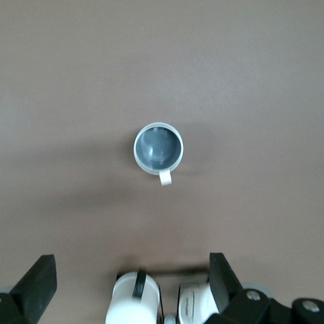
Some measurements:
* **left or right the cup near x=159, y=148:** Right
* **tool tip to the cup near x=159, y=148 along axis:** 36.0 cm
